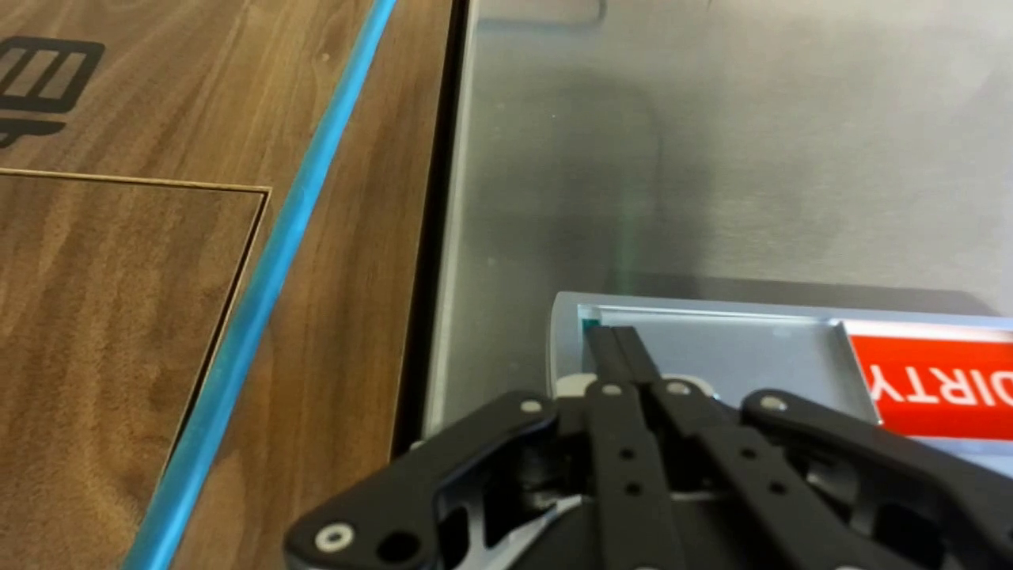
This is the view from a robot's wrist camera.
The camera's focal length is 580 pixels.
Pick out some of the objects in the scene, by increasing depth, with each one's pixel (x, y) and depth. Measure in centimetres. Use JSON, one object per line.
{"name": "blue tape strip", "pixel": [157, 538], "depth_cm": 12.6}
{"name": "dishwasher sign", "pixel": [920, 381], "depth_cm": 18.7}
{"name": "brown wooden cabinet", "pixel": [134, 214], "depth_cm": 22.6}
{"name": "stainless steel dishwasher", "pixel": [844, 153], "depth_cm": 25.9}
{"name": "dishwasher sign", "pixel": [45, 78], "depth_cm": 26.6}

